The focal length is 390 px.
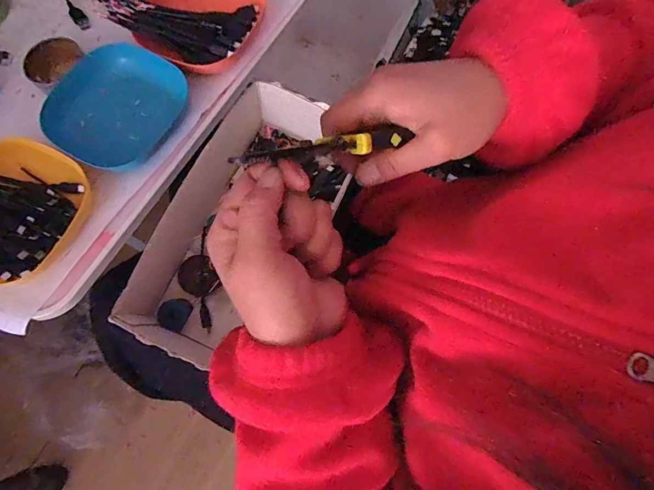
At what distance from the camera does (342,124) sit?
10.10 inches

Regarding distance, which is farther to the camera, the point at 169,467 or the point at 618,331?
the point at 169,467

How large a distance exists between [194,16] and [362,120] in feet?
0.998

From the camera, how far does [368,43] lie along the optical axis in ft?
3.236

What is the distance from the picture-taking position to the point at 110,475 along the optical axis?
0.809 m

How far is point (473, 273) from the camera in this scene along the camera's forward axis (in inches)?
8.39

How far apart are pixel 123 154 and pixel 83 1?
9.01 inches

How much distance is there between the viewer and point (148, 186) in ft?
1.350

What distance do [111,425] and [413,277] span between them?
0.841m

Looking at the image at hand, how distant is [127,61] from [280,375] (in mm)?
399

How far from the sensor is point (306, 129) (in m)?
0.428

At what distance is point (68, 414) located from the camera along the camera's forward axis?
30.60 inches

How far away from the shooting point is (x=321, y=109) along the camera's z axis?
0.385 m

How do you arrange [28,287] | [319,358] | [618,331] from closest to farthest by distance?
[618,331], [319,358], [28,287]

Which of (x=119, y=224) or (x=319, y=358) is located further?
(x=119, y=224)

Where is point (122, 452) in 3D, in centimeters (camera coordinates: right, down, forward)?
(-42.6, 43.2, 80.8)

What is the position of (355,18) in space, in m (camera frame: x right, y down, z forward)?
(0.068, -0.548, 0.939)

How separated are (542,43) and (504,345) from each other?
17.2 cm

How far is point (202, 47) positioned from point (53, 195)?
0.220 m

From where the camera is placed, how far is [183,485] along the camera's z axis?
827 millimetres

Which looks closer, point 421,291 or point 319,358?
point 319,358

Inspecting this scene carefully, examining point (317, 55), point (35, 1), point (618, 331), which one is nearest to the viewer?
point (618, 331)

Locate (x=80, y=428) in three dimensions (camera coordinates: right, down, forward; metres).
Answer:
(-0.488, 0.364, 0.772)
